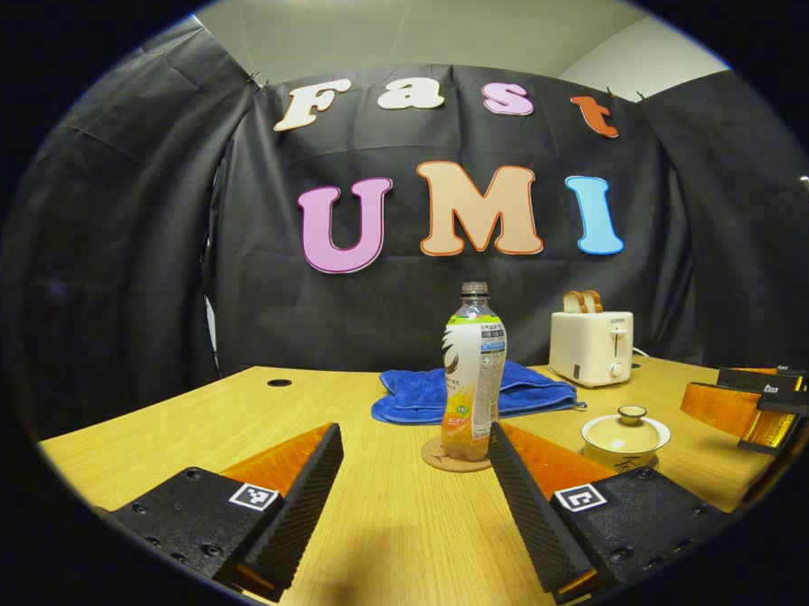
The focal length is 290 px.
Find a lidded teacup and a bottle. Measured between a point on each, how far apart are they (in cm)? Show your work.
Lidded teacup: pixel (624, 434), depth ≈ 19.8 cm
Bottle: pixel (474, 371), depth ≈ 24.8 cm
Offset in the image plane ≈ 16.5 cm
Depth offset = 24.8 - 19.8 = 5.0 cm
Distance = √(offset in the image plane² + depth offset²) = √(16.5² + 5.0²) = 17.2 cm
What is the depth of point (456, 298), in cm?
73.1
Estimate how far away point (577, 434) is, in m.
0.295
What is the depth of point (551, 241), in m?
0.741
